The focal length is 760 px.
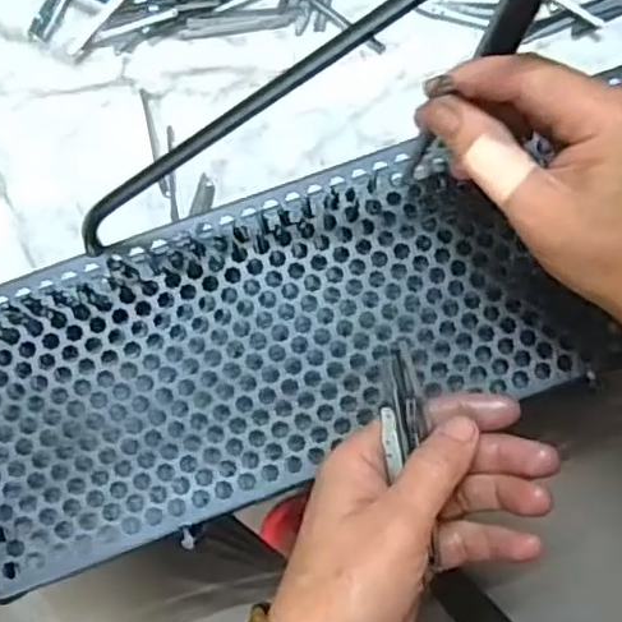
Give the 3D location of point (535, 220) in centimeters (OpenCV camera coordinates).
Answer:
(9.0, -3.5, 30.6)

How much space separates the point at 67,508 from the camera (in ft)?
1.19

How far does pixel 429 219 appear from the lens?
0.38 m

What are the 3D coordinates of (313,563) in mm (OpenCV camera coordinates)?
(1, 94, 279)

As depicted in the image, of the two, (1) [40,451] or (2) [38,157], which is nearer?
(1) [40,451]

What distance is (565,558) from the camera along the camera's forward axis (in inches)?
19.23

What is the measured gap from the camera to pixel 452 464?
0.974ft

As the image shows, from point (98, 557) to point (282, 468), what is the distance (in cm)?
9.6

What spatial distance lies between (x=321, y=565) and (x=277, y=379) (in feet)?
0.37

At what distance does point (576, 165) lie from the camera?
0.966 feet

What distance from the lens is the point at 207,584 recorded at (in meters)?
0.50

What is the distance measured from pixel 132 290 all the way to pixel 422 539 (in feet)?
0.61

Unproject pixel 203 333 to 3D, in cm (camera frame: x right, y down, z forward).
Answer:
(-5.3, 1.2, 37.6)

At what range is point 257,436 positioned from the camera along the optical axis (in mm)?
367

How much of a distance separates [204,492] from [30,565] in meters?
0.09

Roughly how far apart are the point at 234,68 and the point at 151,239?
0.15 m

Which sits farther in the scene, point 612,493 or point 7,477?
point 612,493

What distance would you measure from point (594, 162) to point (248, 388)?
0.19 meters

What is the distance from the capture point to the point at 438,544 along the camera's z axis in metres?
0.32

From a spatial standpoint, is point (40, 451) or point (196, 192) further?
point (196, 192)

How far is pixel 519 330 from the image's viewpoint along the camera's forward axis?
37.4cm
